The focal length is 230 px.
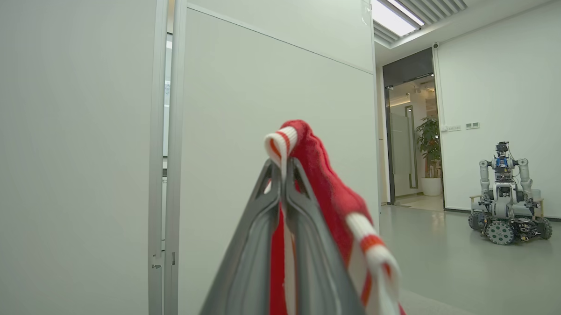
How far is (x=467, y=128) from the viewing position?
126.84 inches

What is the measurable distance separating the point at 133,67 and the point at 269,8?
0.538m

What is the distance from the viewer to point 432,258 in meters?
1.919

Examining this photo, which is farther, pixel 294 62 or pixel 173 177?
pixel 294 62

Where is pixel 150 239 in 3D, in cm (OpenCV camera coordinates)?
(-35.4, 22.5, 61.1)

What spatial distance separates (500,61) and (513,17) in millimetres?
559

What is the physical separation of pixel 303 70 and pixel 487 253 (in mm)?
2277

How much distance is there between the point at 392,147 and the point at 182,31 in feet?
13.230

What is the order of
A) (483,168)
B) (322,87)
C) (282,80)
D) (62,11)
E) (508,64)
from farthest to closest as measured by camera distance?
(508,64) → (483,168) → (322,87) → (282,80) → (62,11)

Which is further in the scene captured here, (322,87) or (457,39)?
(457,39)

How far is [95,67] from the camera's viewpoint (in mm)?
558

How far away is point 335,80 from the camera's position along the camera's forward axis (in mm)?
1052

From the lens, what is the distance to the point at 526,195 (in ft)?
7.053

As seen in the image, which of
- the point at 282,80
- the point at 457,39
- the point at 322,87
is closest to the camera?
the point at 282,80

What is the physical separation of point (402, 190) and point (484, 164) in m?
1.761

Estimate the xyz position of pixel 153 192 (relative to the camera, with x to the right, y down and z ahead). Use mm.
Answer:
(-351, 99, 623)

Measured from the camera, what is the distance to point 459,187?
3.322 metres

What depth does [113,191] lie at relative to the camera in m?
0.570

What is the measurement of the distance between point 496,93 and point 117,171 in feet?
13.474

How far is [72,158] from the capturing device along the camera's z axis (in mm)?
526

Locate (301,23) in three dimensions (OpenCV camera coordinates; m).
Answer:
(0.089, -0.558, 0.930)

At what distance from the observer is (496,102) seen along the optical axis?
292.8cm
